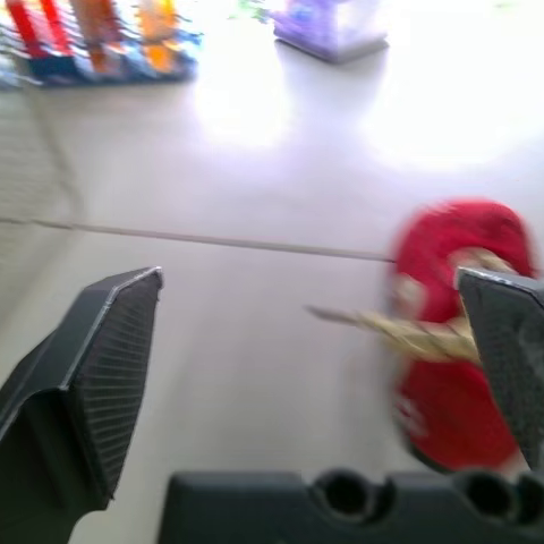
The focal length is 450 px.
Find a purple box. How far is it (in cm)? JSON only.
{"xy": [329, 24], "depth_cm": 45.2}
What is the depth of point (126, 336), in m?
0.081
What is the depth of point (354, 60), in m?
0.496
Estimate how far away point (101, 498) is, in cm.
7.0
